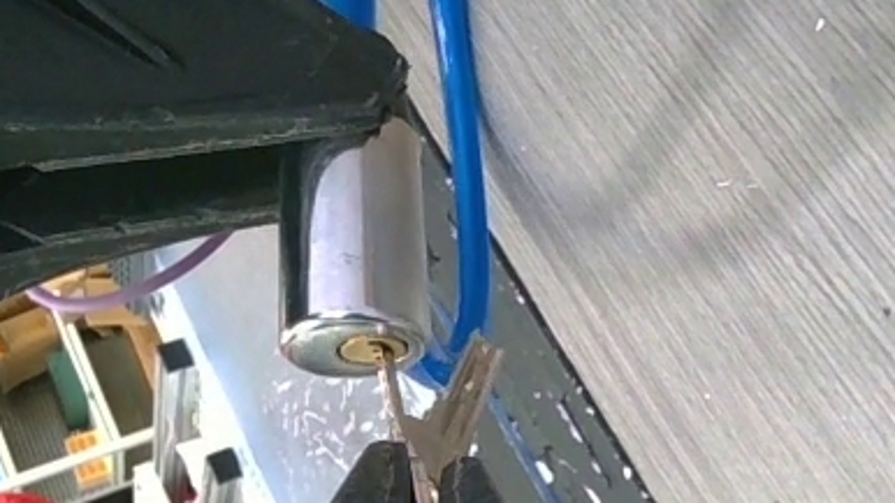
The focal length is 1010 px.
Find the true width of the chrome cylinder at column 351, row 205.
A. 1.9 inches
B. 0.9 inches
B. 0.9 inches
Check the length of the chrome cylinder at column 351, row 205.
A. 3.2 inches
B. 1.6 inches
B. 1.6 inches
